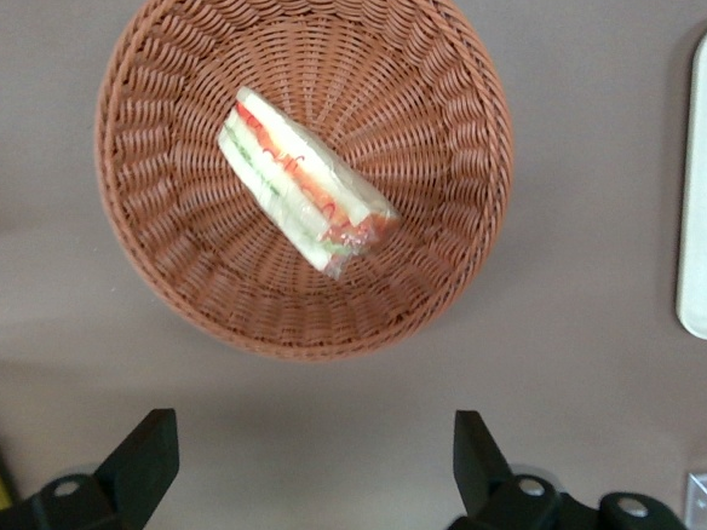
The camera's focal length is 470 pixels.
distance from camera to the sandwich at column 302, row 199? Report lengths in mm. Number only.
280
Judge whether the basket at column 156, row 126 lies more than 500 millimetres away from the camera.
No
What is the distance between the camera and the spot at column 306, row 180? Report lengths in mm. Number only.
281
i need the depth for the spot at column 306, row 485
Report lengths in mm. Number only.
485
